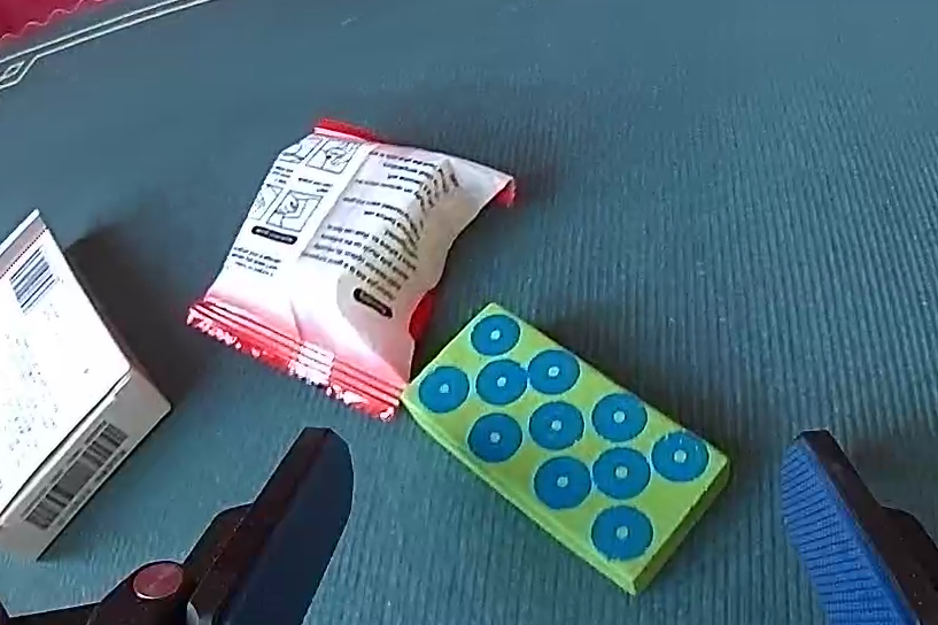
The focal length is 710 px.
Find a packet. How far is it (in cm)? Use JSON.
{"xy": [333, 265], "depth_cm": 14.7}
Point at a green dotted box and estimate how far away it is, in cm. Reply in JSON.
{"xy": [602, 468], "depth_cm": 12.1}
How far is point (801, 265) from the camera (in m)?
0.159
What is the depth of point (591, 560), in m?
0.115
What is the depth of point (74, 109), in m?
0.273
